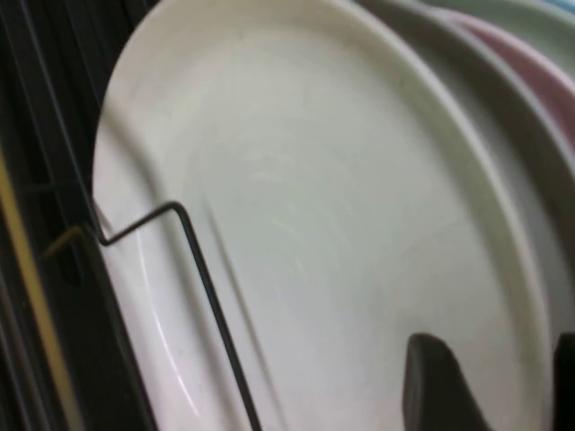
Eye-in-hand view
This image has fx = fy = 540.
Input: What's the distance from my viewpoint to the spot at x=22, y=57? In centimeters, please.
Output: Roughly 28 cm
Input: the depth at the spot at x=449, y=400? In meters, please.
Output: Roughly 0.09 m
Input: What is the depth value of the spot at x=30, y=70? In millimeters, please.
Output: Roughly 279 mm
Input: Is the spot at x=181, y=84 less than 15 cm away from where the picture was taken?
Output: No
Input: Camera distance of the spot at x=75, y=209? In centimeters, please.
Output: Roughly 27 cm
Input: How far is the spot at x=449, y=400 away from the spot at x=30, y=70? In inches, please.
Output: Roughly 11 in
